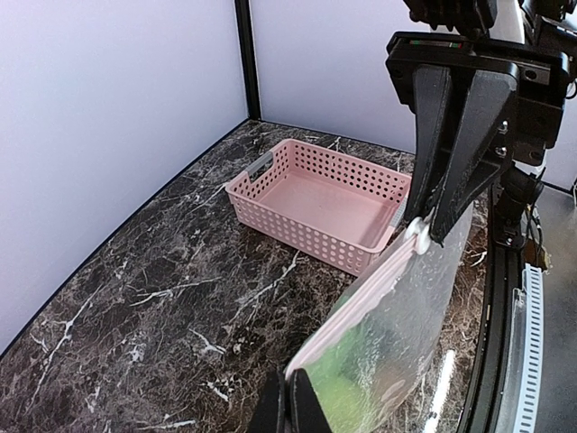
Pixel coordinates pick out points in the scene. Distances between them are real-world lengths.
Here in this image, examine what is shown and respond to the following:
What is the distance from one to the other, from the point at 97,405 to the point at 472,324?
0.583m

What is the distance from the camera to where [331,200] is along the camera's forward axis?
62.4 cm

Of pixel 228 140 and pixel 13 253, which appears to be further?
pixel 228 140

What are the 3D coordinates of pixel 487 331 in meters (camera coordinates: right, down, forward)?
(0.325, 0.179, 0.389)

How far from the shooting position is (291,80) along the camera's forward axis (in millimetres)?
854

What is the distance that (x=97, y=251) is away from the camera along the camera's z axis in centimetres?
58.4

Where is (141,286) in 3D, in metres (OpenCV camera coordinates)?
(-0.247, 0.121, 0.501)

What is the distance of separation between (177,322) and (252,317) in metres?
0.121

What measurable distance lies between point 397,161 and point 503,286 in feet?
1.299

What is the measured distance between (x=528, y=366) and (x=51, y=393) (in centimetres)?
74.7

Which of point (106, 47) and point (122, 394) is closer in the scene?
point (122, 394)

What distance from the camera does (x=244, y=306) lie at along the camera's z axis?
1.523 feet

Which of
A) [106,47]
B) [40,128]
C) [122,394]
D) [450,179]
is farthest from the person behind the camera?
[106,47]

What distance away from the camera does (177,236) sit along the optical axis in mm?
584

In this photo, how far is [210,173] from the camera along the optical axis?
2.391 ft

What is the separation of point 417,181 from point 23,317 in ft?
2.245

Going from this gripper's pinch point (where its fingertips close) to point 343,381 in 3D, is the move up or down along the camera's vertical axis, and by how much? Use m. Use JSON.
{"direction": "down", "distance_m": 0.018}

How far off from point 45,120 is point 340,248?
554mm

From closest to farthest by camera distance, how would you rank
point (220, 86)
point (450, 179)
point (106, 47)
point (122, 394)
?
point (450, 179), point (122, 394), point (106, 47), point (220, 86)

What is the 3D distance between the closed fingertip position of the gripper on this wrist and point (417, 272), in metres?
0.085

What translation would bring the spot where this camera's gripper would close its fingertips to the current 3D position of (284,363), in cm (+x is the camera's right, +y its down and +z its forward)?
(0.2, 14.6, 30.1)

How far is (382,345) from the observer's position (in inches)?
5.63

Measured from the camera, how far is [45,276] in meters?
0.483

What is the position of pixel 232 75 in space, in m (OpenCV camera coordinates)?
(-0.143, -0.418, 0.836)

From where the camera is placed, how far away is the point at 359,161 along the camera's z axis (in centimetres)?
58.6

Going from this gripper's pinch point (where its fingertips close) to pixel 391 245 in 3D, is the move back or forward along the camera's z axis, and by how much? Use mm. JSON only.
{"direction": "forward", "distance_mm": 32}

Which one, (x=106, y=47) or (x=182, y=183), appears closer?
(x=106, y=47)
